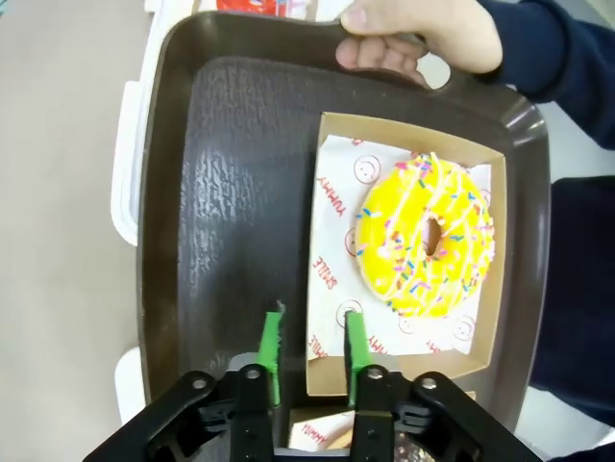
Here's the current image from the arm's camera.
Depth of the tray seen at <231, 144> from the viewer? Answer: 19.4 centimetres
From this vantage point, how far off is the spot at pixel <224, 212>? Answer: 19.4 centimetres
Work out how far the spot at pixel <352, 225> is from the camera's viewpoint. Answer: 20.9 centimetres
Quick one: depth of the spot at pixel <77, 208>? Answer: 33.0 centimetres
Which is further into the scene, the spot at pixel <243, 185> or the spot at pixel <28, 234>? Answer: The spot at pixel <28, 234>
What's the camera's distance to the spot at pixel <331, 43>? Answer: 18.6 centimetres
Find the depth of the spot at pixel <316, 25>. Answer: 17.0 centimetres
Work out how far the tray seen at <231, 144> is from the spot at pixel <77, 208>. Answer: 25.5 centimetres
